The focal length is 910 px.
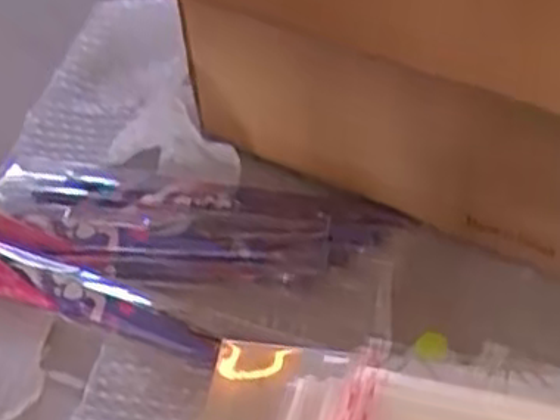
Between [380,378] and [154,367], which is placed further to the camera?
[154,367]

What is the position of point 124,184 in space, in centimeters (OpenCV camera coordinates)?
(-21.8, -3.5, 129.0)

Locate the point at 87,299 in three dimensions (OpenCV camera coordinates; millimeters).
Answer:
(-247, 116, 1176)

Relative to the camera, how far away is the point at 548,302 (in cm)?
119.3

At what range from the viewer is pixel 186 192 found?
4.078ft

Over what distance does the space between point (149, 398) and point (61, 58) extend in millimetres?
648

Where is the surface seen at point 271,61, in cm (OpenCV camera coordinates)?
(-0.9, -17.2, 106.1)

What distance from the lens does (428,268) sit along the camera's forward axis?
122.6 cm

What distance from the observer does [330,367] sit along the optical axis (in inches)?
23.48

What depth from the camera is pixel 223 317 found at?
46.47 inches

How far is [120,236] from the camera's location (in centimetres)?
122.2

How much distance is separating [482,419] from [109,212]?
2.658ft

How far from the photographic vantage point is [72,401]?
3.476ft

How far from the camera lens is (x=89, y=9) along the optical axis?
148.6cm

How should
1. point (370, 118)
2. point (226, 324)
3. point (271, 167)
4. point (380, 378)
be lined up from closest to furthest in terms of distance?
point (380, 378) → point (370, 118) → point (226, 324) → point (271, 167)

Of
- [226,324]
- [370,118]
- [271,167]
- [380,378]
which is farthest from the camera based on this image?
[271,167]

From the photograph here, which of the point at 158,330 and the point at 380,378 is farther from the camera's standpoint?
the point at 158,330

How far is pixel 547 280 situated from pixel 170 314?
49.4cm

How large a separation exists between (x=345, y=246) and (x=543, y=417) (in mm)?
646

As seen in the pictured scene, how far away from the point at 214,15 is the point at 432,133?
0.953 ft

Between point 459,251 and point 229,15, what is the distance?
43.5 cm

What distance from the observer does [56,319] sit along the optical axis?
1163mm
